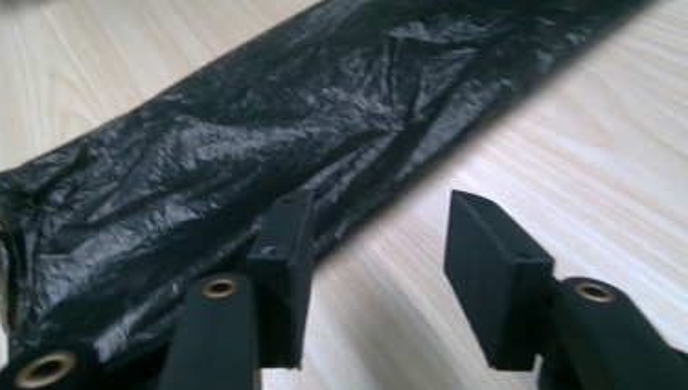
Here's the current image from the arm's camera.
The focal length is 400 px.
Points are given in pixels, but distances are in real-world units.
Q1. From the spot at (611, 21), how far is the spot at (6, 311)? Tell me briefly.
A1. Looks like 0.273 meters.

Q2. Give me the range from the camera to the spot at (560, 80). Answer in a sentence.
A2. The spot at (560, 80) sits about 0.168 meters away.

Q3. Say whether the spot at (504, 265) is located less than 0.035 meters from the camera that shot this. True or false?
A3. false

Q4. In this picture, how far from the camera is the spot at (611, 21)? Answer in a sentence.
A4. I'd estimate 0.179 meters.

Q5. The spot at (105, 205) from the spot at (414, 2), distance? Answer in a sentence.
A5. That's roughly 0.177 meters.

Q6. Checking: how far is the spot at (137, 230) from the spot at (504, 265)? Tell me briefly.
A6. Roughly 0.136 meters.

